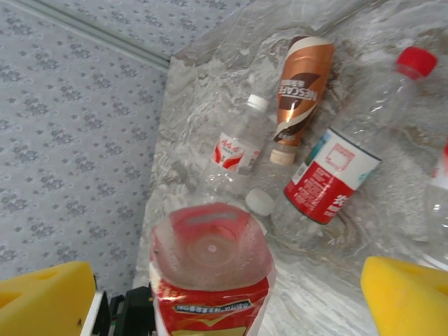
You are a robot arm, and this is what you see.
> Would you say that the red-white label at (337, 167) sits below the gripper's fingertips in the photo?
No
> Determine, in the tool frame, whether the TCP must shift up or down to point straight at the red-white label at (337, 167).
Down
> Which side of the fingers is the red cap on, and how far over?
17.3 cm right
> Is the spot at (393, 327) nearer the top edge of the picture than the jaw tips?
No
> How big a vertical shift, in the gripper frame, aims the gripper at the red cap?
5.8 cm up
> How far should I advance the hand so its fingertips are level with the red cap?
19.7 cm
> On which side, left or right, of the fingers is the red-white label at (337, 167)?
Right
